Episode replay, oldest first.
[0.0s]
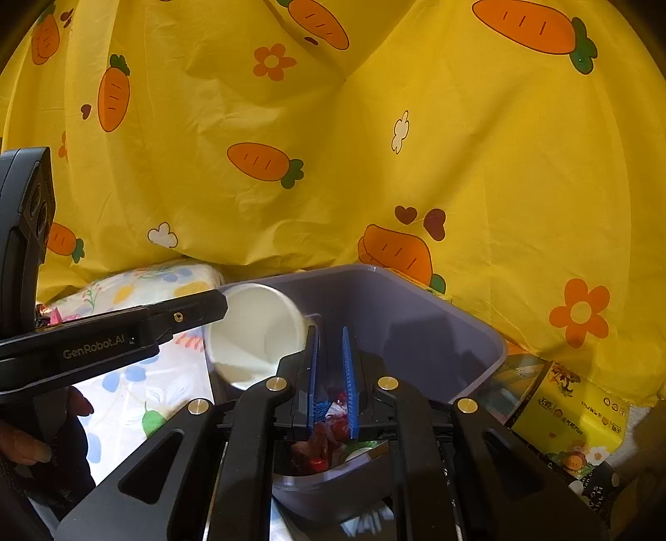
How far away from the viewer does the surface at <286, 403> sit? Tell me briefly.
Roughly 7.3 centimetres.
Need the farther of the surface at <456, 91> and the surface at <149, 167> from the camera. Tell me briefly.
The surface at <149, 167> lies farther out.
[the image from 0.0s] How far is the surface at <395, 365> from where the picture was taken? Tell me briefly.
It's 32.7 centimetres away.
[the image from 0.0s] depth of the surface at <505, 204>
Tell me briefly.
25.4 centimetres or so.
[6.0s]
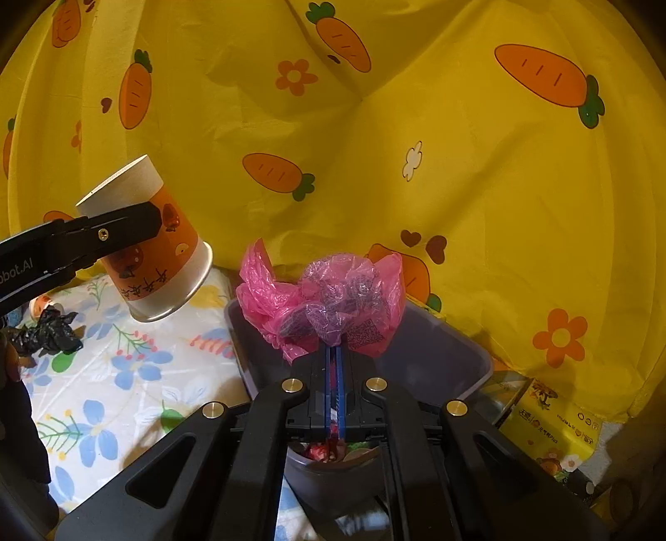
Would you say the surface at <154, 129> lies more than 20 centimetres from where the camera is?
yes
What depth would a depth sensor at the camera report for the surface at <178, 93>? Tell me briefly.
Close to 36.8 centimetres.
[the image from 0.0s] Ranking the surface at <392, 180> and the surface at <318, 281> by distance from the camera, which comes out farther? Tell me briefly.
I think the surface at <392, 180>.
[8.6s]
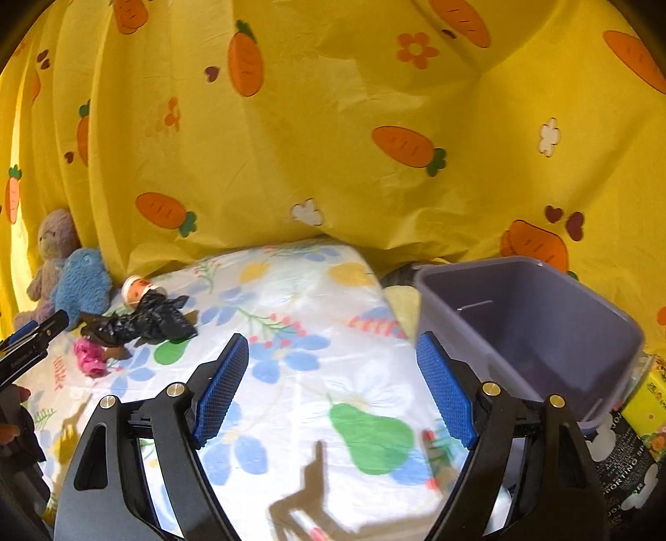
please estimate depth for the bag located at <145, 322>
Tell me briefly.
Depth: 30.5 centimetres.
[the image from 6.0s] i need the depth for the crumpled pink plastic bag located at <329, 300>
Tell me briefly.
The depth is 11.8 centimetres.
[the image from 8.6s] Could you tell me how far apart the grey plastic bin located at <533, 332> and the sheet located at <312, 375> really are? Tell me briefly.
My estimate is 32.9 centimetres.
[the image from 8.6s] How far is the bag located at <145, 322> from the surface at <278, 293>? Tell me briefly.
My estimate is 21.7 centimetres.
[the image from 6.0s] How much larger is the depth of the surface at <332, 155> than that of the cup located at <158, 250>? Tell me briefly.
About 41.8 centimetres further away.
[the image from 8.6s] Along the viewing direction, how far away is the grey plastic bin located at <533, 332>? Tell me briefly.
I'd estimate 29.2 centimetres.
